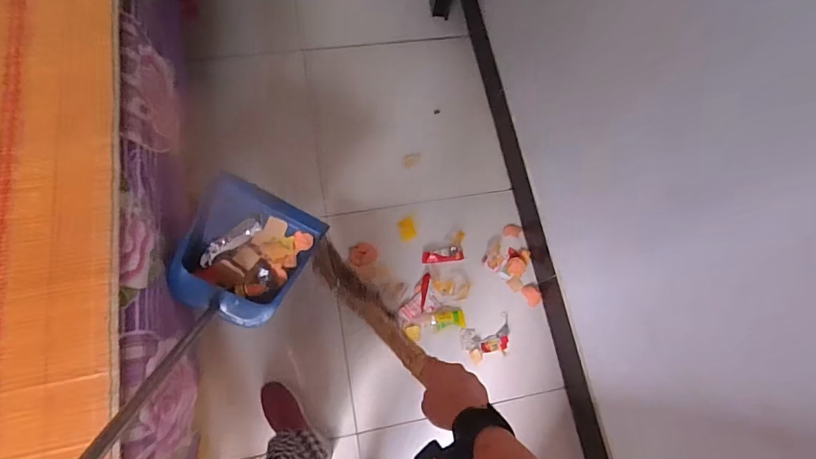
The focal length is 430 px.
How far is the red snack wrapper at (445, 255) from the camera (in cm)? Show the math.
Edge pixels: (421, 258), (463, 252)
True span ~ 12.8 cm
Apparent span = sqrt((463 - 421)**2 + (258 - 252)**2) = 42 px
Depth = focal length * true span / apparent span = 430 * 12.8 / 42 = 131.0 cm
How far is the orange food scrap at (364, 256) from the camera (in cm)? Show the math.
Edge pixels: (348, 255), (378, 255)
True span ~ 9.1 cm
Apparent span = 378 - 348 = 30 px
Depth = focal length * true span / apparent span = 430 * 9.1 / 30 = 130.4 cm
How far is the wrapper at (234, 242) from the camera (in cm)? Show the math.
Edge pixels: (199, 263), (259, 222)
True span ~ 15.3 cm
Apparent span = sqrt((259 - 199)**2 + (263 - 222)**2) = 73 px
Depth = focal length * true span / apparent span = 430 * 15.3 / 73 = 90.1 cm
